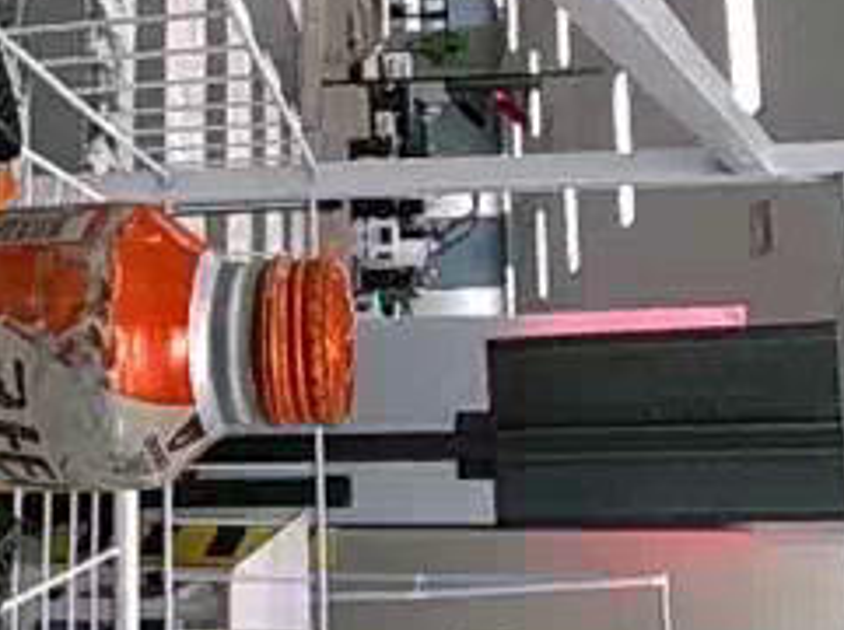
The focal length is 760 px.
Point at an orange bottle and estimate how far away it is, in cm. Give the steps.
Pixel: (19, 348)
Edge pixels: (38, 211), (38, 484)
Apparent span = 484 - 211 = 273 px
Actual span ≈ 5.7 cm
Distance from the camera = focal length × actual span / apparent span = 760 × 5.7 / 273 = 15.9 cm
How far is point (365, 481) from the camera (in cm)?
199.2
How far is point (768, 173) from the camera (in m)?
0.341
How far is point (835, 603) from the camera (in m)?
1.809
